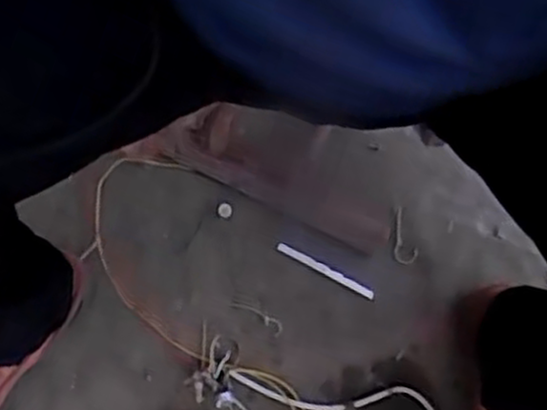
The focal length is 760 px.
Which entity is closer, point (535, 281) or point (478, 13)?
point (478, 13)

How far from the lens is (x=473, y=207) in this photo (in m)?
0.865

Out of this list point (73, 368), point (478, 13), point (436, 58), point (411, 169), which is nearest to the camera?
point (478, 13)

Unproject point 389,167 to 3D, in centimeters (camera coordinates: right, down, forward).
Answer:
(13.0, -4.3, 86.8)

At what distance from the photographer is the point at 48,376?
775mm

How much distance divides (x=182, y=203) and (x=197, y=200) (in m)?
0.016

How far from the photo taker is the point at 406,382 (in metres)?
0.798

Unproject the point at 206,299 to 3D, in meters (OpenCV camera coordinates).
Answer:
(-0.072, 0.101, 0.809)

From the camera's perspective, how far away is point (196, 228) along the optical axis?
83.5cm

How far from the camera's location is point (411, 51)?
34.4 cm

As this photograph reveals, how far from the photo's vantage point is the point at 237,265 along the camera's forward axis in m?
0.823

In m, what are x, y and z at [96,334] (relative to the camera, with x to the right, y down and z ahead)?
(-0.187, 0.137, 0.797)

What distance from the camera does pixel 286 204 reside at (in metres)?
0.836

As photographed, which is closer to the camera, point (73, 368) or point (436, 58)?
point (436, 58)

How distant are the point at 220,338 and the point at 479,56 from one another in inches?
20.68

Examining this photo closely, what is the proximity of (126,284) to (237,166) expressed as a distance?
17.7cm

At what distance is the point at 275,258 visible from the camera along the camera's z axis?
83.3 cm

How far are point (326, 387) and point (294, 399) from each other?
0.035 metres

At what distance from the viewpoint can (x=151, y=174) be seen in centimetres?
85.3

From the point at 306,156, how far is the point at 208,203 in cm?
12.1

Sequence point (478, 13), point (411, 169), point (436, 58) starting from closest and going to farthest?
point (478, 13) → point (436, 58) → point (411, 169)

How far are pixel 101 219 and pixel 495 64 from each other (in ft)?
1.924

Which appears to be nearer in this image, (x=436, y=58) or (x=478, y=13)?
(x=478, y=13)
